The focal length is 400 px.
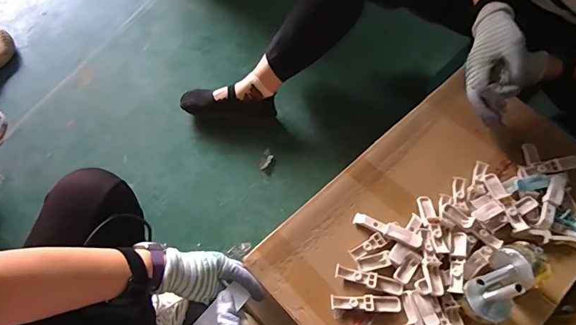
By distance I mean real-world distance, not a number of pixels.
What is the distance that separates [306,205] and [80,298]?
0.35 m

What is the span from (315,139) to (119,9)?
739 mm

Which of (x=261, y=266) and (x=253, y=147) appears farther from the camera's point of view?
(x=253, y=147)

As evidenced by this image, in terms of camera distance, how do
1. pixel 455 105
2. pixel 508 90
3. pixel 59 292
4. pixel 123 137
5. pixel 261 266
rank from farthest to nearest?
pixel 123 137 > pixel 455 105 > pixel 508 90 > pixel 261 266 > pixel 59 292

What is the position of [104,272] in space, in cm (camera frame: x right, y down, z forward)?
(-21.0, 12.6, 42.3)

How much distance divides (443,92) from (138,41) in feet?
2.85

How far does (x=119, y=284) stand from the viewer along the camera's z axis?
0.44m

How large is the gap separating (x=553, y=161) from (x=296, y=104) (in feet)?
1.99

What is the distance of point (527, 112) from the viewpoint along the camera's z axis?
2.583 ft

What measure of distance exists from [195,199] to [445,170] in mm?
559

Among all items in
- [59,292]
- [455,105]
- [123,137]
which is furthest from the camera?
[123,137]

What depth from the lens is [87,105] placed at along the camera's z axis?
3.428 feet

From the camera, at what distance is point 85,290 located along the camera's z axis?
418 millimetres

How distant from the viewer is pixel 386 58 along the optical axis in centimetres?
119.6

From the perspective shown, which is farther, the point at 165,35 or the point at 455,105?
the point at 165,35

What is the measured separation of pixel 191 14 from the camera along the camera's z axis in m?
1.24

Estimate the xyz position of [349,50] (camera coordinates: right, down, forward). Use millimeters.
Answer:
(171, -320, 1203)

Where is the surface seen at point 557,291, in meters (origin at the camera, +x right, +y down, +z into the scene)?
(0.396, 0.193, 0.634)

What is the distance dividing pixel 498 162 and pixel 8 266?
747 millimetres

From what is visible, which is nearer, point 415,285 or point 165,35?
point 415,285

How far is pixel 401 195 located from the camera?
67.5 centimetres

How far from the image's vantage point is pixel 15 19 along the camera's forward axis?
1137 millimetres

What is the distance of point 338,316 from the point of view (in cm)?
56.4
